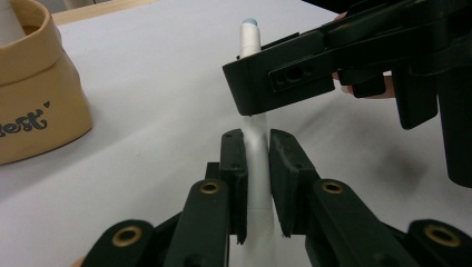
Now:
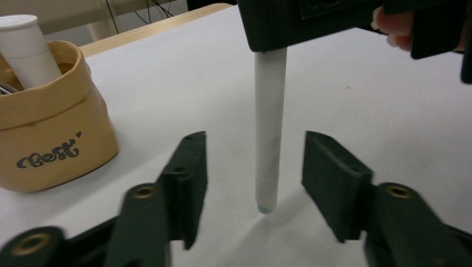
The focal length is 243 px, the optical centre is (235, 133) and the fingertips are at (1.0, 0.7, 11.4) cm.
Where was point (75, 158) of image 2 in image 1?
[43, 130]
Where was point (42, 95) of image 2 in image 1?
[2, 56]
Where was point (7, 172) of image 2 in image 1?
out of view
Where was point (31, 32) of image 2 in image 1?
out of view
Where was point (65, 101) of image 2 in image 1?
[30, 66]
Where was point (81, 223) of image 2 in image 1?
[52, 200]
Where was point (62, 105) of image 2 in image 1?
[27, 70]
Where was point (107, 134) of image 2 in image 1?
[80, 106]
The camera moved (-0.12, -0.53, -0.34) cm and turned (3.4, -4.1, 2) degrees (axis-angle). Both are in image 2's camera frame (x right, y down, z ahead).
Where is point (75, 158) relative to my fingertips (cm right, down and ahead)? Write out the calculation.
Same point in image 1: (43, 130)
Lens distortion: small
Without the rotation = (43, 130) rotated by (-3.4, 4.1, -2) degrees = (70, 150)
Shift in y = 150 - 158 = -8 px, too small to triangulate
Estimated depth ≈ 16.2 cm
Right of the camera ≈ -10.9 cm
Down from the camera ≈ 1.7 cm
From the fingertips = (right, down, depth) - fingertips = (-10.9, 1.7, 16.2) - (1.0, 0.7, 11.4) = (-11.9, 1.0, 4.8) cm
Would closing now pinch that exact spot? no
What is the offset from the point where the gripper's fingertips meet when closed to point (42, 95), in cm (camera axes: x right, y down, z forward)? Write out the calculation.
Same point in image 1: (2, 56)
Lens distortion: small
Without the rotation = (2, 56) rotated by (-3.4, 4.1, -2) degrees = (34, 83)
Shift in y = 83 - 95 = -12 px
Pixels from centre = 83 - 133 = -50 px
Depth = (focal length × move down - pixels from centre × move ahead) / shift = (243 × (-0.53) - (-50) × (-0.34)) / (-12) = (-128.79 - 17) / (-12) = -145.79 / (-12) = 12.1 cm
Right of the camera = (x - centre x) × depth / focal length = (42 - 235) × 12.1 / 243 = -9.6 cm
Down from the camera = (y - centre y) × depth / focal length = (95 - 133) × 12.1 / 243 = -1.9 cm
From the fingertips = (right, down, depth) - fingertips = (-9.6, -1.9, 12.1) - (1.0, 0.7, 11.4) = (-10.6, -2.6, 0.7) cm
Would closing now pinch that exact spot? no
